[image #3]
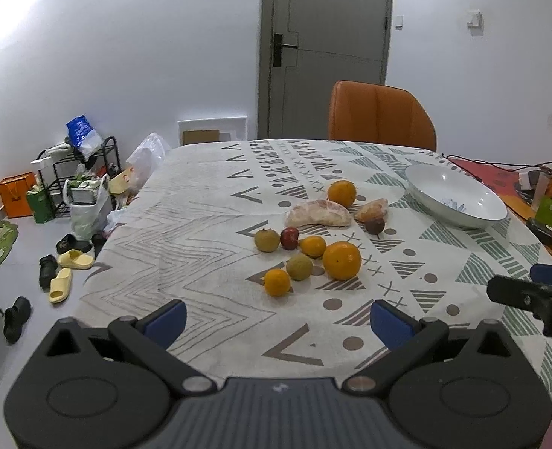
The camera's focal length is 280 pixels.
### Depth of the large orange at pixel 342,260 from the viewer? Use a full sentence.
By my estimate, the large orange at pixel 342,260 is 27.2 cm from the camera.

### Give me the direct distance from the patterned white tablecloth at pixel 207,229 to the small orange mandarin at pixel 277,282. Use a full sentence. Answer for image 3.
The direct distance between the patterned white tablecloth at pixel 207,229 and the small orange mandarin at pixel 277,282 works out to 13.5 cm.

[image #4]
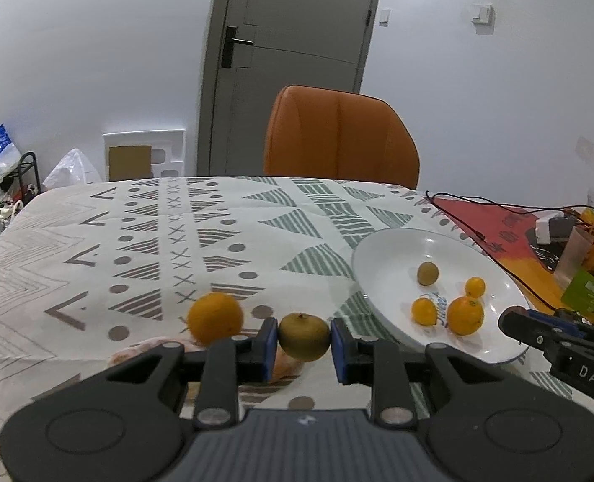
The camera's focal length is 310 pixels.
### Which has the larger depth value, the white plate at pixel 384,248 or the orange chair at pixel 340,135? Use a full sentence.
As for the white plate at pixel 384,248 and the orange chair at pixel 340,135, the farther away is the orange chair.

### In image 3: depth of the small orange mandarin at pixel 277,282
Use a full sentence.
The camera sees the small orange mandarin at pixel 277,282 at a depth of 25.6 cm.

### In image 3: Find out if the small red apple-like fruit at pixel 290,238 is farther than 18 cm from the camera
Yep

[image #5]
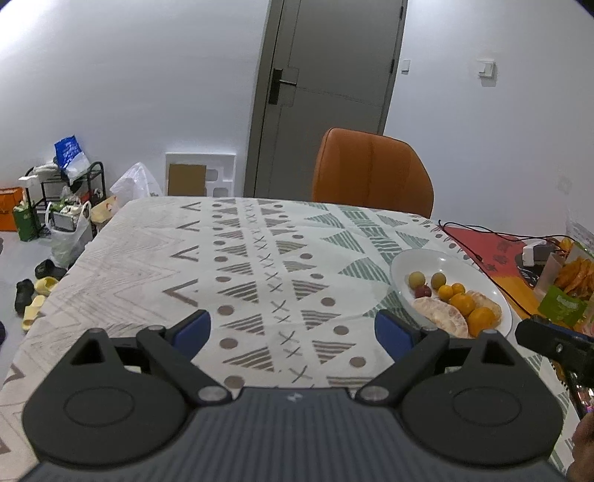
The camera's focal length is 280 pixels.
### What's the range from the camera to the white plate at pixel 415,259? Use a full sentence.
The white plate at pixel 415,259 appears at a camera distance of 41.4 cm.

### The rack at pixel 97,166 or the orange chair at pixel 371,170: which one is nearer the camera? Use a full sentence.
The rack at pixel 97,166 and the orange chair at pixel 371,170 differ in depth, and the closer of them is the orange chair.

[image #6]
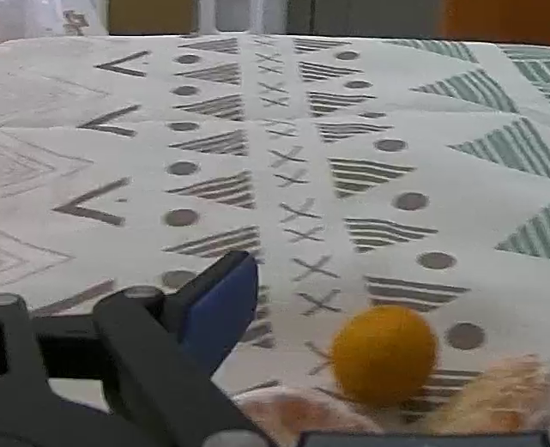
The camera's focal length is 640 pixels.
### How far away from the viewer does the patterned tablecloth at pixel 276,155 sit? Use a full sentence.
The z-distance from the camera to the patterned tablecloth at pixel 276,155 is 38.7 cm.

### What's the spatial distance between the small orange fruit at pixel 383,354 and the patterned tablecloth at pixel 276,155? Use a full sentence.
The distance from the small orange fruit at pixel 383,354 to the patterned tablecloth at pixel 276,155 is 17.6 cm.

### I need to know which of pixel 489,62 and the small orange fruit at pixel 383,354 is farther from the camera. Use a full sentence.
Seen from the camera, of pixel 489,62 and the small orange fruit at pixel 383,354 the further one is pixel 489,62.

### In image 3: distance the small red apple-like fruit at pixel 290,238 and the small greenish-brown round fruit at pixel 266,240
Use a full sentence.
In the real scene, the small red apple-like fruit at pixel 290,238 and the small greenish-brown round fruit at pixel 266,240 are separated by 2.7 cm, point to point.

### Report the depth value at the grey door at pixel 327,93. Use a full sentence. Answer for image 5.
The camera is separated from the grey door at pixel 327,93 by 157.6 cm.

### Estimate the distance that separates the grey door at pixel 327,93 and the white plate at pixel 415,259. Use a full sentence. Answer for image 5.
The straight-line distance between the grey door at pixel 327,93 and the white plate at pixel 415,259 is 154.6 cm.

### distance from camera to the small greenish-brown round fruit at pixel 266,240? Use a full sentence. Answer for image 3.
The distance between the lens and the small greenish-brown round fruit at pixel 266,240 is 31.0 cm.

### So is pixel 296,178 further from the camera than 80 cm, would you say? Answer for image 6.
Nope

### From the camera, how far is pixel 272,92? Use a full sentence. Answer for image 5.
Along the camera's viewing axis, pixel 272,92 is 152.0 cm out.

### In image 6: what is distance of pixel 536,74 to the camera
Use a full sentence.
Measured from the camera, pixel 536,74 is 48.8 cm away.

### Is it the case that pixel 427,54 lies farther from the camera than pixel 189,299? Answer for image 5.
Yep

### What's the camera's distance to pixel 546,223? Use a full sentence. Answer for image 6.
The z-distance from the camera to pixel 546,223 is 33.6 cm.

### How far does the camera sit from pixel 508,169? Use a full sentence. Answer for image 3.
The distance between the lens and pixel 508,169 is 75.4 cm.

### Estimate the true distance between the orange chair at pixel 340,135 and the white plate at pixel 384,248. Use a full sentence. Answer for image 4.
A straight line from the orange chair at pixel 340,135 to the white plate at pixel 384,248 would be 58.3 cm long.

